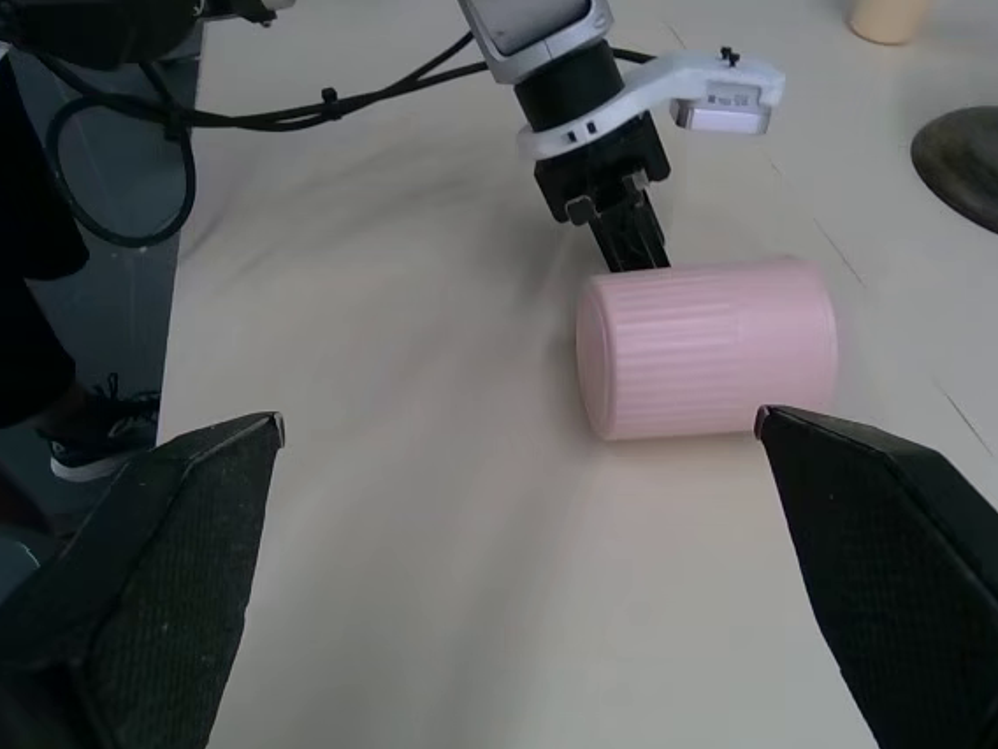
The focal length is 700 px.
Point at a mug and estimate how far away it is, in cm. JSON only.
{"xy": [707, 345], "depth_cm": 27.4}
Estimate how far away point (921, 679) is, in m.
0.066
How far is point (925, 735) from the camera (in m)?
0.066
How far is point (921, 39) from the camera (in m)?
0.576
